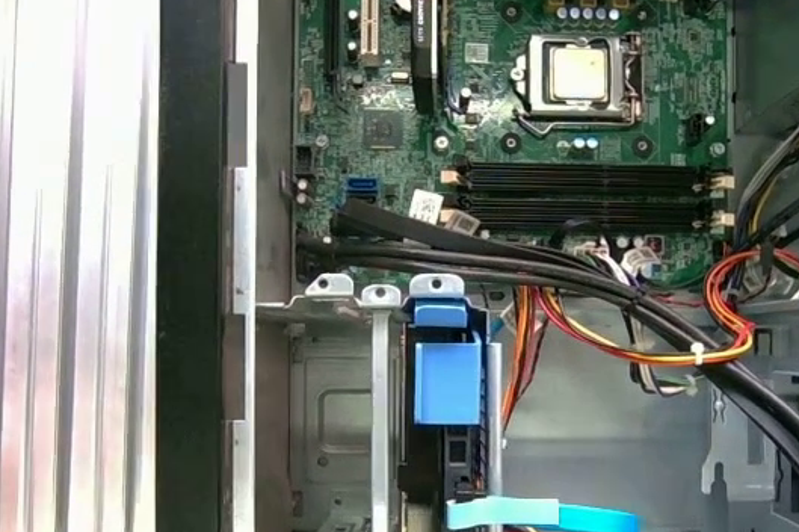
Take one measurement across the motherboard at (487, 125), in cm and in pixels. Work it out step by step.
Physical size ≈ 24.5 cm
Edge pixels: (295, 123), (727, 128)
Size in pixels = √((727 - 295)² + (128 - 123)²) = 432 px
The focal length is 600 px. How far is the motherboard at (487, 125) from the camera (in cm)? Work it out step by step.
Depth = focal length × physical size / size in pixels = 600 × 24.5 / 432 = 34.0 cm
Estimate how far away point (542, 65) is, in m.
0.331
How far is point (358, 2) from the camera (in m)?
0.327
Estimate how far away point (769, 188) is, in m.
0.331
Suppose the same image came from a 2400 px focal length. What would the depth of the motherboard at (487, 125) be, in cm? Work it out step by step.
Depth = focal length × physical size / size in pixels = 2400 × 24.5 / 432 = 136.1 cm
